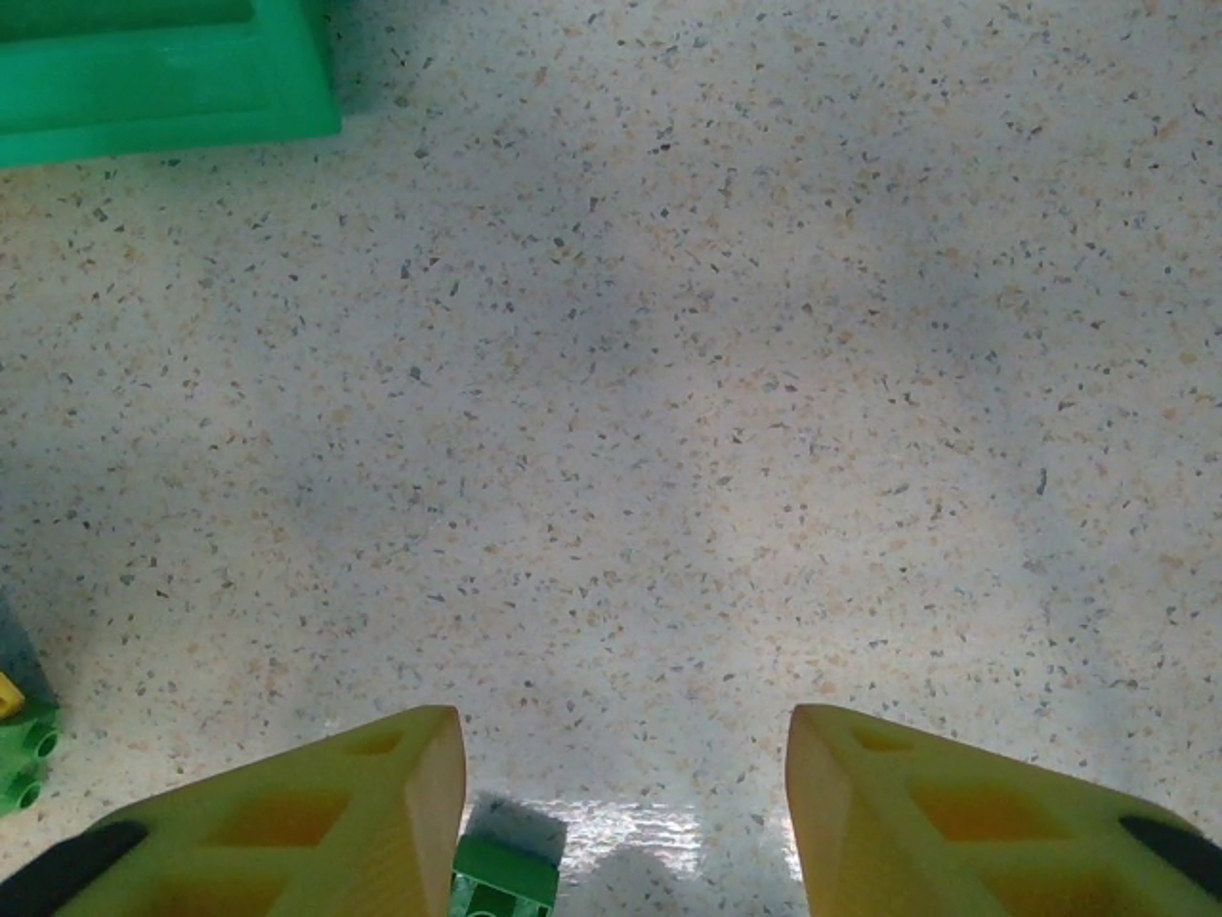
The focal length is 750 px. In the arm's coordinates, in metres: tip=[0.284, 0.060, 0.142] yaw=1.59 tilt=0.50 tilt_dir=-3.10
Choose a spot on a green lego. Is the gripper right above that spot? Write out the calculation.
Green lego: pixel (31, 730)
Where the gripper would land: (629, 601)
Gap right in the image: about -0.179 m
Gap up in the image: about -0.037 m
Image right, in the arm's axes = (cos(yaw), sin(yaw)) = (cos(1.59), sin(1.59)) = (-0.019, 1.000)
Image up, in the arm's axes = (-sin(yaw), cos(yaw)) = (-1.000, -0.019)
Move = gap right * image right + gap up * image up = -0.179 * (-0.019, 1.000) + (-0.037) * (-1.000, -0.019) = (0.040, -0.178) m
Goal = tip + move = (0.284, 0.060) + (0.040, -0.178) = (0.324, -0.118) m
Distance to move = sqrt(0.040^2 + (-0.178)^2) = 0.182 m
Lined up (within 0.02 m)? 0.182 >= 0.02, so no
